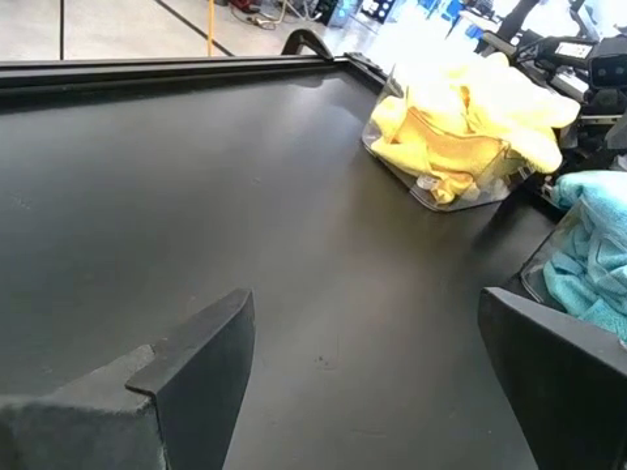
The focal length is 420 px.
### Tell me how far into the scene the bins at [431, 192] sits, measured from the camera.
491 mm

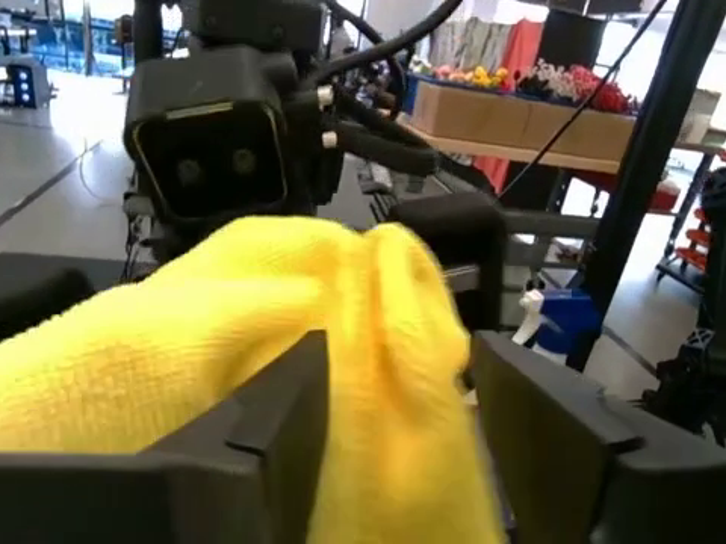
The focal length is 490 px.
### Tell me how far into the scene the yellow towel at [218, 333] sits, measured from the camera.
105 mm

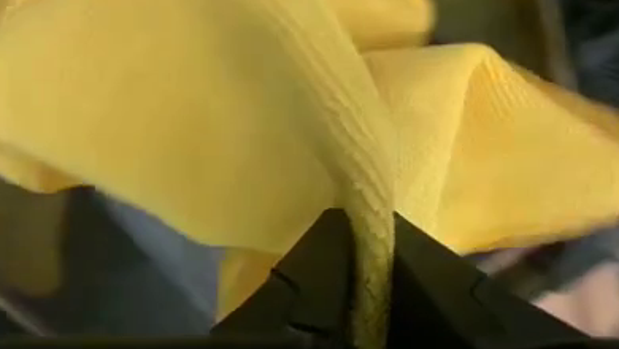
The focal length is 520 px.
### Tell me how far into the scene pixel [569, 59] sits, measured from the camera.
249 mm

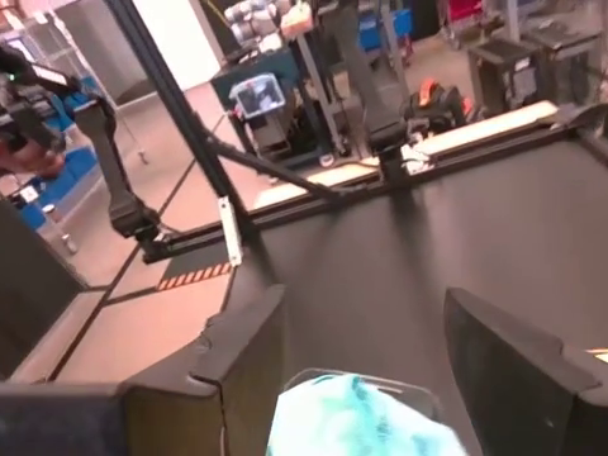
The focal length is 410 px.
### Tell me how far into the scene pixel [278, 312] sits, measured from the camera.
88 mm

